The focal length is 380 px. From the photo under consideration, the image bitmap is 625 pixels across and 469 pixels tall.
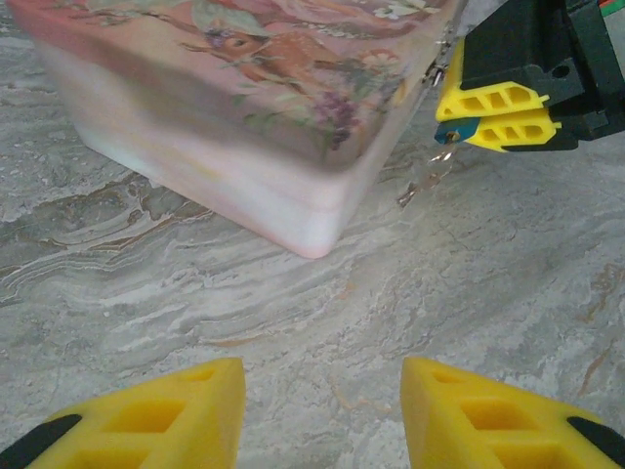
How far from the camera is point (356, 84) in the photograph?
151 mm

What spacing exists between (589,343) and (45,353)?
25.6 cm

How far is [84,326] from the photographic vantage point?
0.17 meters

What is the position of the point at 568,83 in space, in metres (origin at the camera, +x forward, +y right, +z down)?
(0.159, 0.105, -0.063)

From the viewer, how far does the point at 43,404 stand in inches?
5.93

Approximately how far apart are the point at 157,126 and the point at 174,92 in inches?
1.17

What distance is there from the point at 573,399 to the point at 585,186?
0.15m

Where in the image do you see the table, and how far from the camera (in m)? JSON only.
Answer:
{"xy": [488, 294], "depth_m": 0.203}

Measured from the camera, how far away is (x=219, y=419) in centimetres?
7.4

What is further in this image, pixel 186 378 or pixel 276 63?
pixel 276 63

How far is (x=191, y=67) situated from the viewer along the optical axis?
149 millimetres

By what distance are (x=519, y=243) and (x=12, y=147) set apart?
1.008 ft

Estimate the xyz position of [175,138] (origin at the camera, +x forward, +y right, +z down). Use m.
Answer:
(0.184, -0.068, -0.047)

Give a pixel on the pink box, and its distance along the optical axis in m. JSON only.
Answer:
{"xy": [226, 117], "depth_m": 0.155}

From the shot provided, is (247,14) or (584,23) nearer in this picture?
(584,23)

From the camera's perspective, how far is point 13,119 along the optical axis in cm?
23.9

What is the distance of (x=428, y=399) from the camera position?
72mm

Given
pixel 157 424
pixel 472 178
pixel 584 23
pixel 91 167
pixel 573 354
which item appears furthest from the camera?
pixel 472 178

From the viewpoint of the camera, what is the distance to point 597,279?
21.7 centimetres
